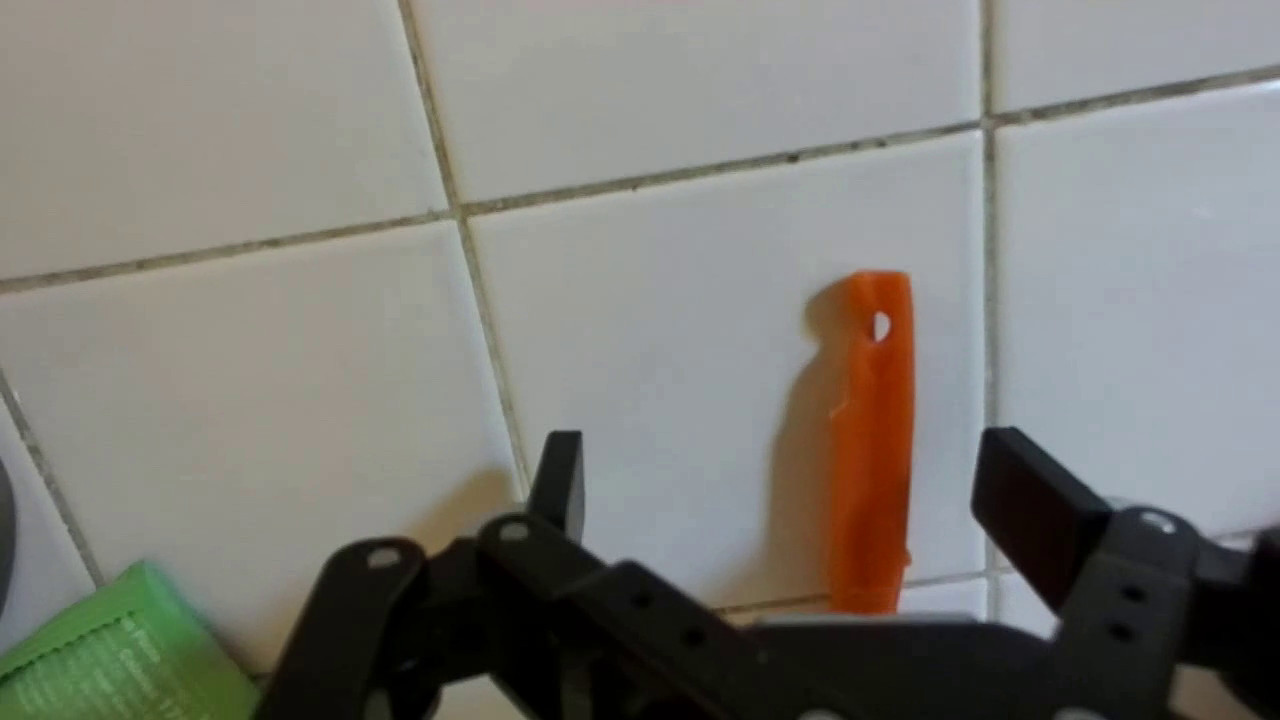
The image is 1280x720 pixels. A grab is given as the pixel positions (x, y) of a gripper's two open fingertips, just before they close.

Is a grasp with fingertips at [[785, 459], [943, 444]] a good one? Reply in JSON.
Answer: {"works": true}

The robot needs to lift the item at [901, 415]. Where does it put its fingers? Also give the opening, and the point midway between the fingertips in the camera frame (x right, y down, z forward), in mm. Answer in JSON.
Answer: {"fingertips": [[777, 441], [951, 428]], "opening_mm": 40, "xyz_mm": [50, 16, 169]}

